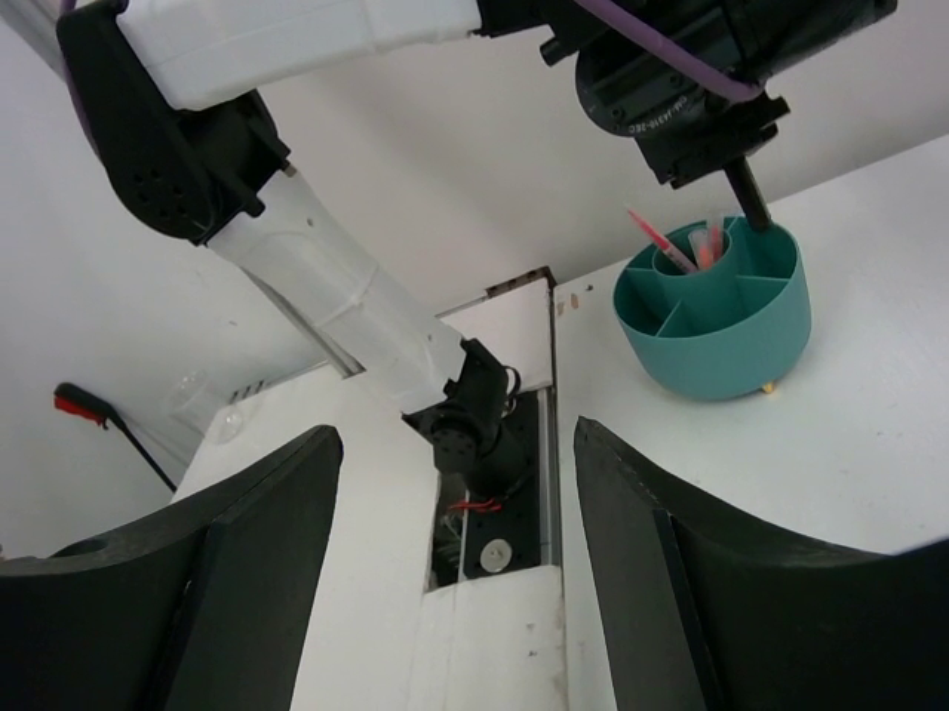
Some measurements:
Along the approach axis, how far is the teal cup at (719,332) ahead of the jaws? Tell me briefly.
Approximately 8.0 inches.
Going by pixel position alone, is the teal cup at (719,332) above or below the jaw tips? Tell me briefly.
In the photo, the teal cup at (719,332) is above the jaw tips.
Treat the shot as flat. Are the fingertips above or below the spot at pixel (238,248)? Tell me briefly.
In the shot, the fingertips are below the spot at pixel (238,248).
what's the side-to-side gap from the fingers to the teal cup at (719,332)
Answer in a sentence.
It comes to 7.1 inches right.
